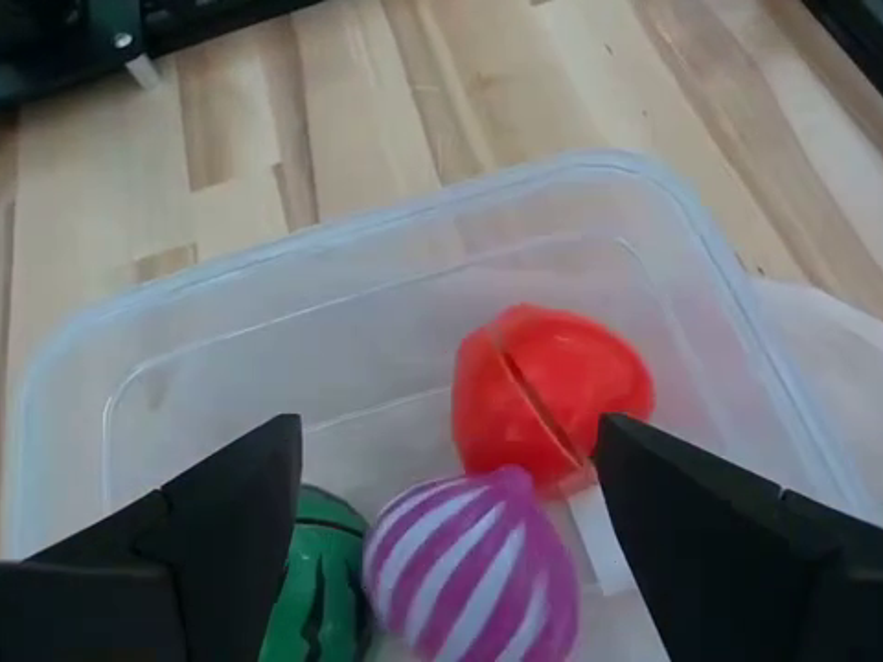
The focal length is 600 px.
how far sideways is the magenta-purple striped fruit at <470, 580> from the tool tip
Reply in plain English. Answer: The left-right offset of the magenta-purple striped fruit at <470, 580> with respect to the end effector is 0.5 centimetres right.
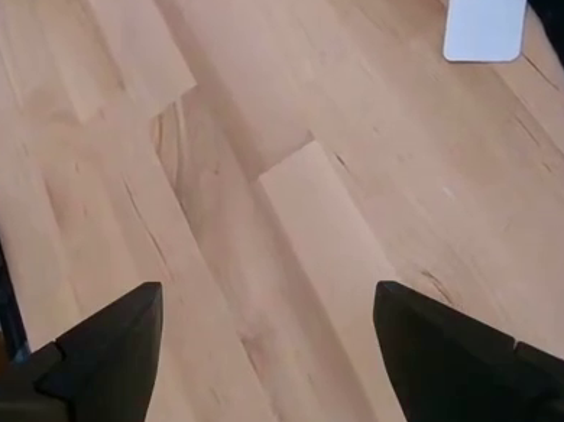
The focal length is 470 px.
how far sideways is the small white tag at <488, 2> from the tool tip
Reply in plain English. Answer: The left-right offset of the small white tag at <488, 2> with respect to the end effector is 12.1 centimetres right.
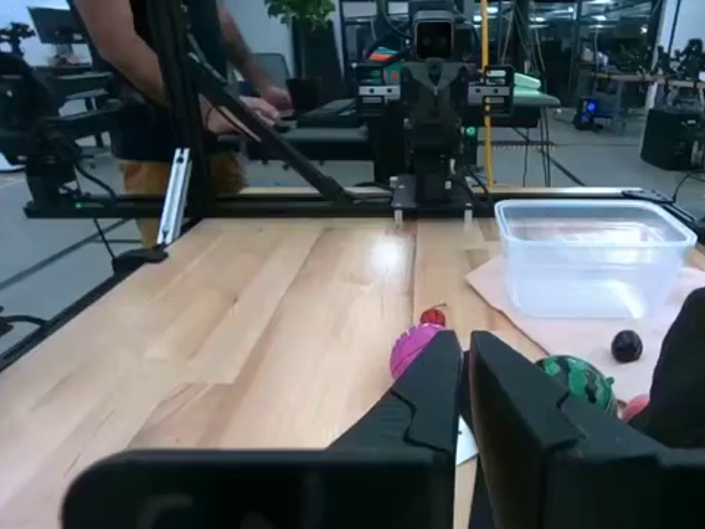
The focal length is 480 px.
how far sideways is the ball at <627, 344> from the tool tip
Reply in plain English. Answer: The left-right offset of the ball at <627, 344> with respect to the end effector is 15.7 centimetres right.
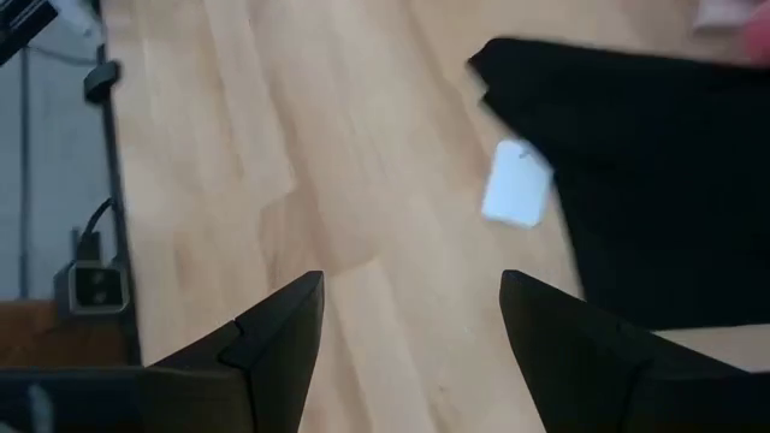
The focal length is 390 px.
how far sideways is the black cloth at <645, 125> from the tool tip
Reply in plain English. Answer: The left-right offset of the black cloth at <645, 125> with respect to the end effector is 13.9 centimetres right.
